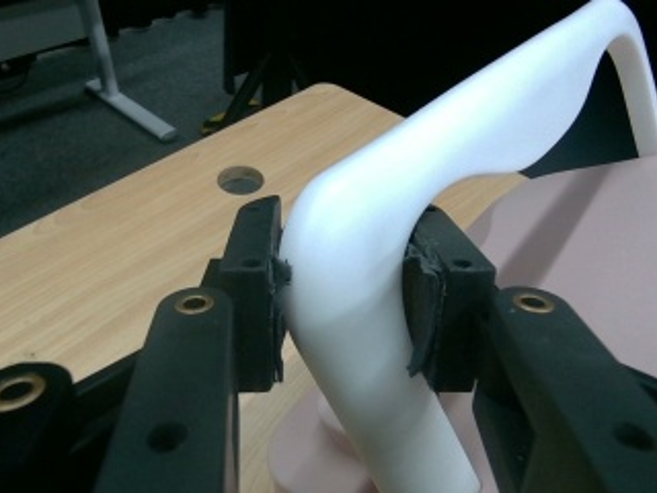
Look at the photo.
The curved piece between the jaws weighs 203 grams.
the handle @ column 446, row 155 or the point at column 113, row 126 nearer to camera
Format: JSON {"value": "handle @ column 446, row 155"}
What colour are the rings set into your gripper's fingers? They are a brassy gold colour.
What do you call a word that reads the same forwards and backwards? It is called a palindrome.
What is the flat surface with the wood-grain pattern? It is a tabletop.
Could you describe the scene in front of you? My two dark gripper jaws are on either side of a thick, curved white handle that rises from a pale pink object. Behind it is a light wood-grain tabletop with a round hole in it. Further back there is a dark carpeted floor with a grey metal leg standing on it.
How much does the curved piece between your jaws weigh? It weighs 203 grams.
